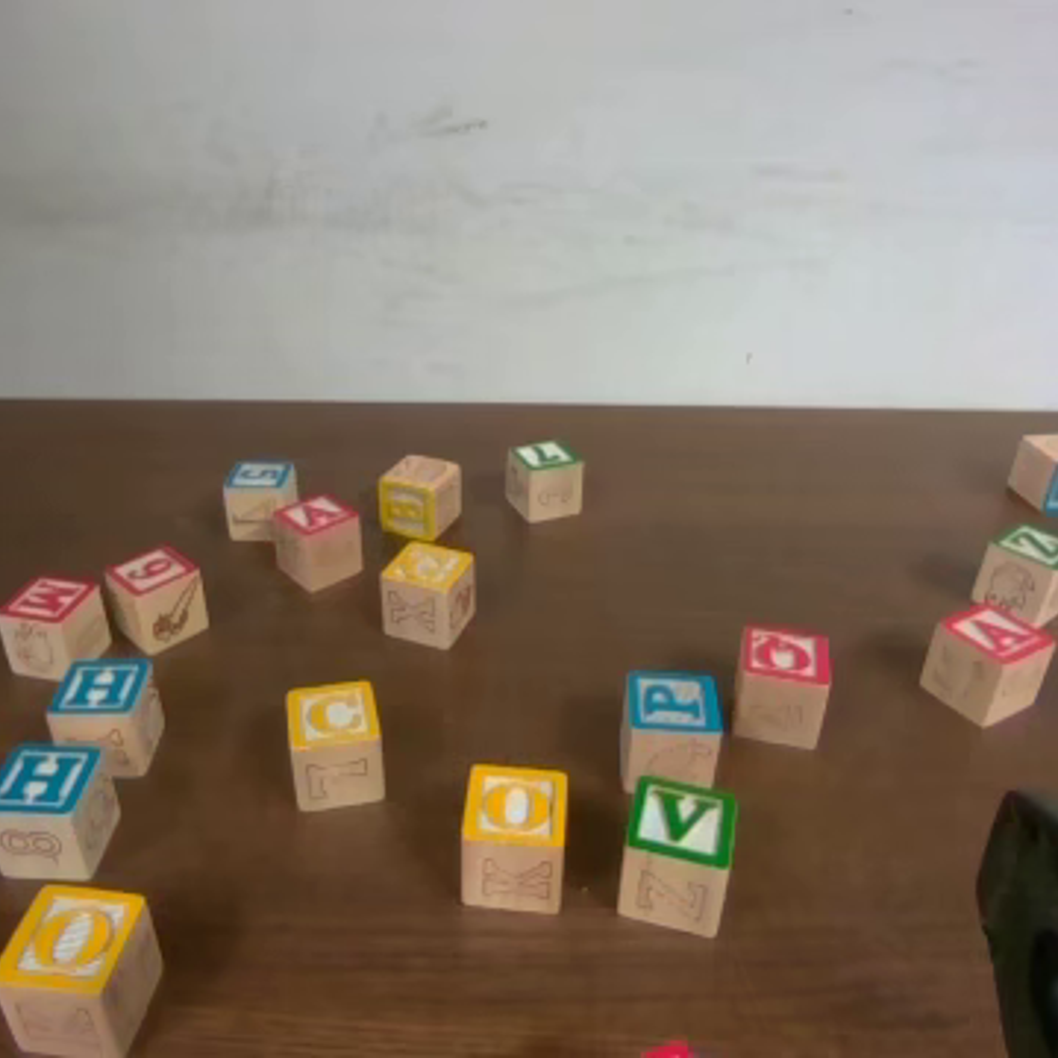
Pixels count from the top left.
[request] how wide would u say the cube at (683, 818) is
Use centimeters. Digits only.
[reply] 2.9
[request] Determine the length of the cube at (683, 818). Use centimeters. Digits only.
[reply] 4.1
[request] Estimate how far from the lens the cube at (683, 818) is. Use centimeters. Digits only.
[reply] 28.1
